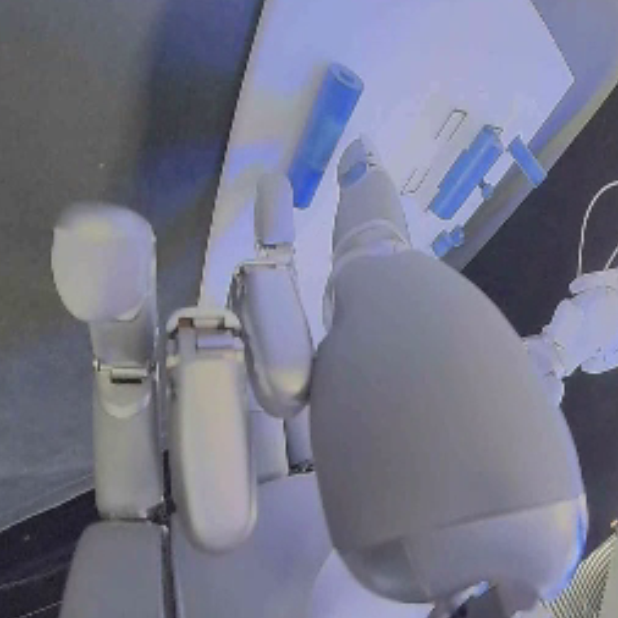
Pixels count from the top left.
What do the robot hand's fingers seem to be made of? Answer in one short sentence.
They seem to be made of hard plastic or metal.

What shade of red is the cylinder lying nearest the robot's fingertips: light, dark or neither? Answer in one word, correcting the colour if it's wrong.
Blue

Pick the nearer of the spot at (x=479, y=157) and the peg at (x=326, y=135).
the peg at (x=326, y=135)

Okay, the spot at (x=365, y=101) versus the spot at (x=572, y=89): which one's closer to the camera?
The spot at (x=365, y=101) is closest.

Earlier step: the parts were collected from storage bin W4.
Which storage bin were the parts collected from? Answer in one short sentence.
The parts were collected from storage bin W4.

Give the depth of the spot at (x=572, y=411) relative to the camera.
Looks like 85.0 cm.

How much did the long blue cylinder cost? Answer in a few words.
Can't tell from the photo.

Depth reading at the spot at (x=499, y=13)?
The camera is 12.3 cm from the spot at (x=499, y=13).

